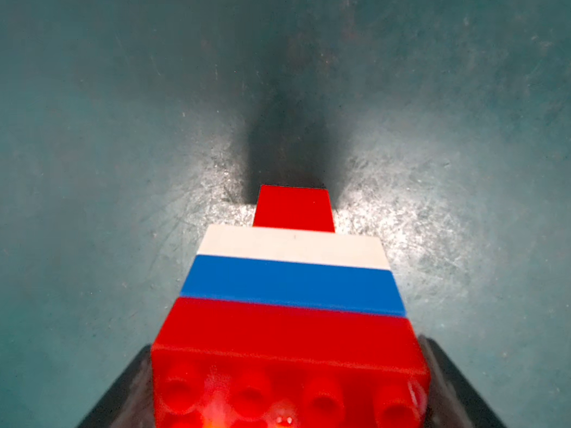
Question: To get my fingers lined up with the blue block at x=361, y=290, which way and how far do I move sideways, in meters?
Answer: 0.020 meters to the right

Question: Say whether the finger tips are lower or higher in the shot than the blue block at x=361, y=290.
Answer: lower

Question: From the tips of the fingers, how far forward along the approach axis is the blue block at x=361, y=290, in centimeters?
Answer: 0.9 centimeters

